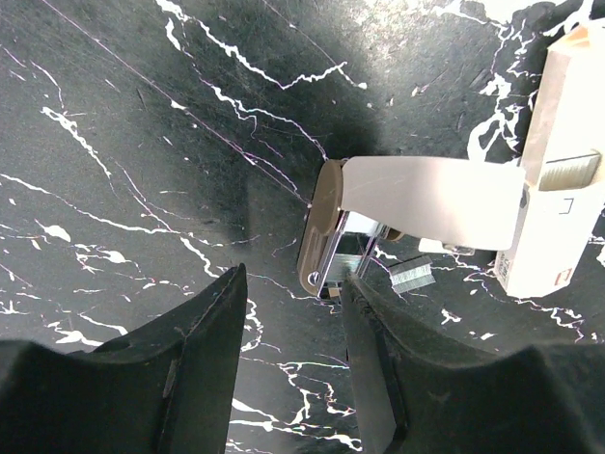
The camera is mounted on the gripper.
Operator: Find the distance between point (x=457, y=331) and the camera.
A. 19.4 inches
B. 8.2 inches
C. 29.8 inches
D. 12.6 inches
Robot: B
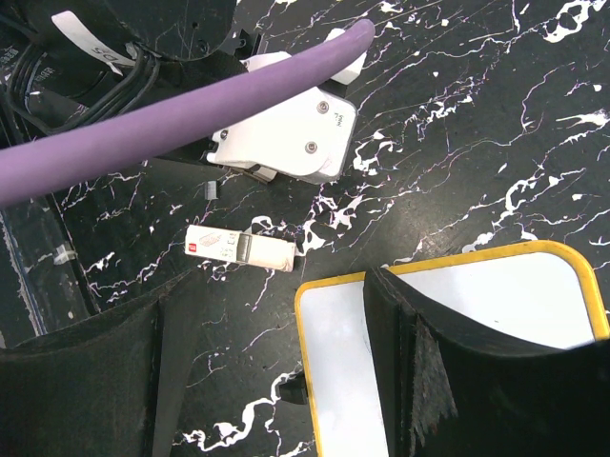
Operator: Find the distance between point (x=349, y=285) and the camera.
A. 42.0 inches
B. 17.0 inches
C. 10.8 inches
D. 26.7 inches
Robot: C
